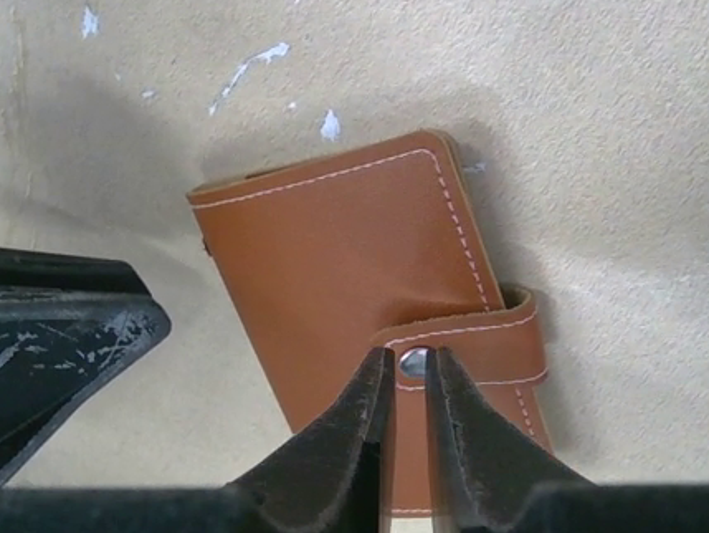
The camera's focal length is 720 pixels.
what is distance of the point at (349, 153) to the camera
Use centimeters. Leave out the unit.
16.3

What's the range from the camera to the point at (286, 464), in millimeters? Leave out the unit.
86

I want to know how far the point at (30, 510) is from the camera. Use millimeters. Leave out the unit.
35

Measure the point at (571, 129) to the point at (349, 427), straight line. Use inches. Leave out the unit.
3.5

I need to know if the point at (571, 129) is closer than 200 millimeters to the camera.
yes

